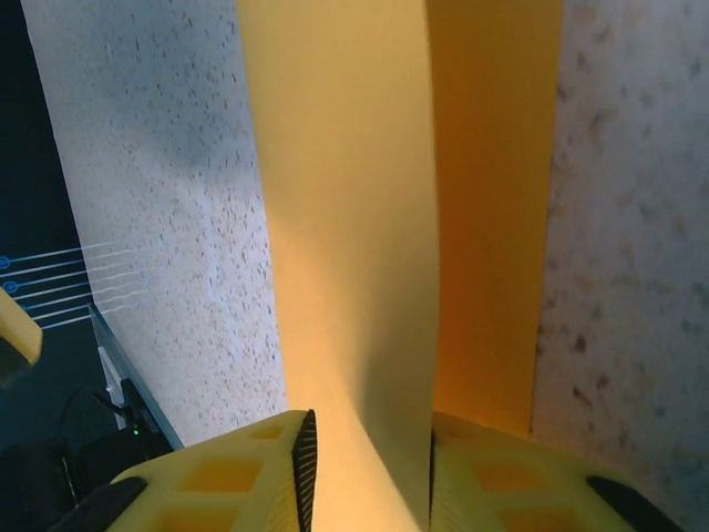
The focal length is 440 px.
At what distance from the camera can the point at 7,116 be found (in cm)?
55.0

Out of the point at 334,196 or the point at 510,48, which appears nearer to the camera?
the point at 510,48

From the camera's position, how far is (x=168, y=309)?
29.3 cm

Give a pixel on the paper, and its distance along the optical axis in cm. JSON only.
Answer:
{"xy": [345, 222], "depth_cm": 11.4}

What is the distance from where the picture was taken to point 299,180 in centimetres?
12.8

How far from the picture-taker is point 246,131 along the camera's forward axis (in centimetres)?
15.1

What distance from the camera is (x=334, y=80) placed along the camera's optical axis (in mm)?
106

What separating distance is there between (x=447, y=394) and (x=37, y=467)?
1.417 feet

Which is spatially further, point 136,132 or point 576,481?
point 136,132

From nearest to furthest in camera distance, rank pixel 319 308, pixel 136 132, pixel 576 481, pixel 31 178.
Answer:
pixel 576 481 → pixel 319 308 → pixel 136 132 → pixel 31 178

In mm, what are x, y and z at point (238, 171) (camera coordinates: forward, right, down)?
(163, -44, -37)

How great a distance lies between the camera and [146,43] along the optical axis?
0.674ft

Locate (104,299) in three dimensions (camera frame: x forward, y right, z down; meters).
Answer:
(0.521, -0.304, 0.035)

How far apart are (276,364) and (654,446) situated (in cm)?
13.6

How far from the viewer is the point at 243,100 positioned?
14.7cm

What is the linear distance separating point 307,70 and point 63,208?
0.649 m

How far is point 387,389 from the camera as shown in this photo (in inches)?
4.22
